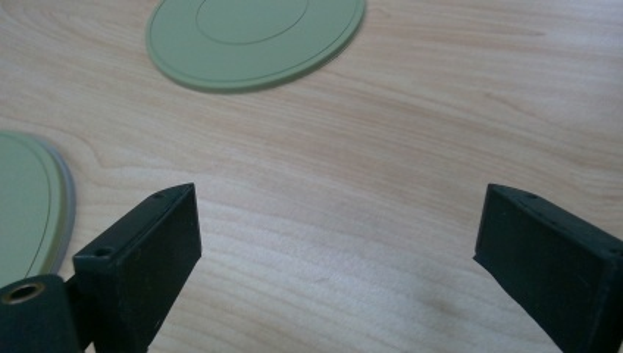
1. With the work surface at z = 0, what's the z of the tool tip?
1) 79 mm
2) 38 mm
2) 38 mm
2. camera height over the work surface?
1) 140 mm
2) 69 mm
1) 140 mm
